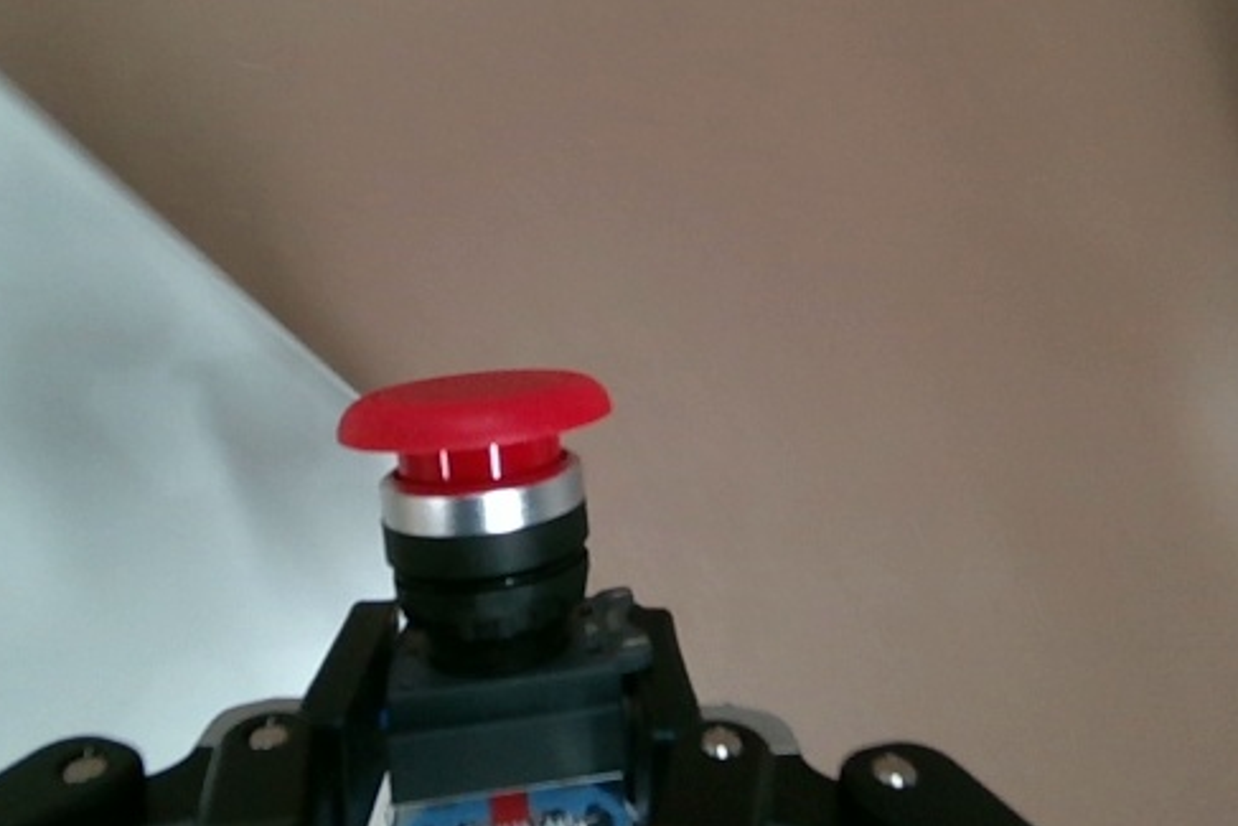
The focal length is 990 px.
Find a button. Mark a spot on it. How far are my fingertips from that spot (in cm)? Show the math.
Where the fingertips would meet: pixel (518, 664), depth: about 16.4 cm
Button: pixel (479, 430), depth: about 13.7 cm
Ahead = object depth - fingertip depth = 13.7 - 16.4 = -2.7 cm
Right of the fingertips: about -0.4 cm
Down from the fingertips: about -4.2 cm
Total distance = sqrt(ahead^2 + right^2 + down^2) = sqrt((-2.7)^2 + (-0.4)^2 + (-4.2)^2) = 5.0 cm
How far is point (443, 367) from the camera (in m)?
0.422
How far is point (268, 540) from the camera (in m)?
0.279
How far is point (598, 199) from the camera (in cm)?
43.8
